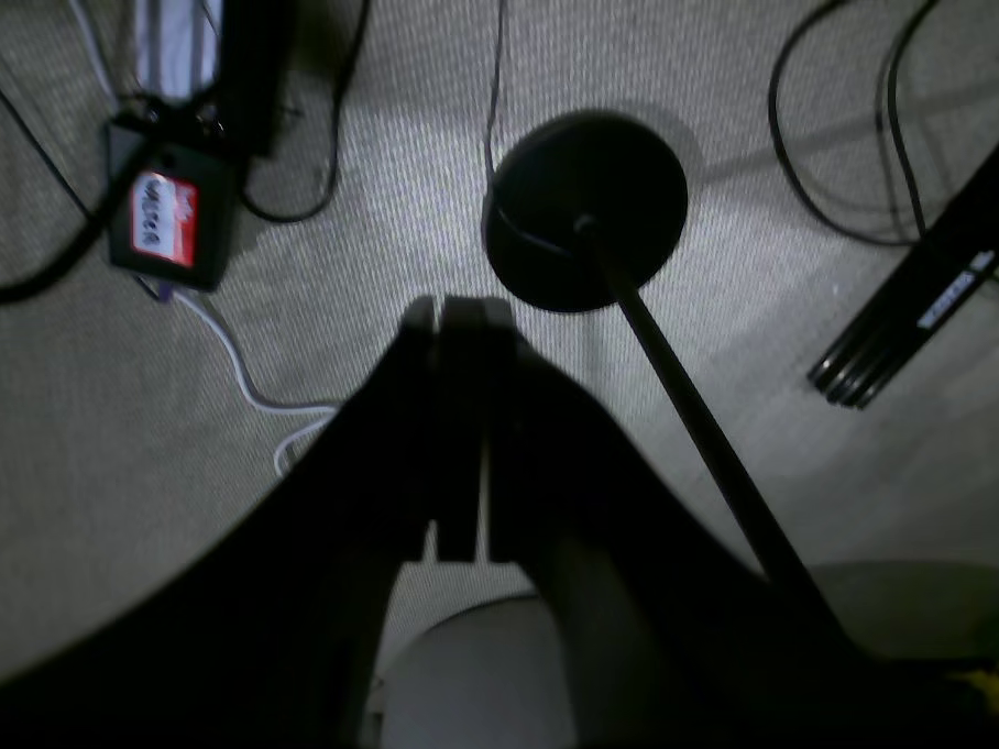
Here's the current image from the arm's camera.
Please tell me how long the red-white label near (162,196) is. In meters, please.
0.073
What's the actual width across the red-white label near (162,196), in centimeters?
5.2
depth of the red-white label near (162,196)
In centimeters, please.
51.9
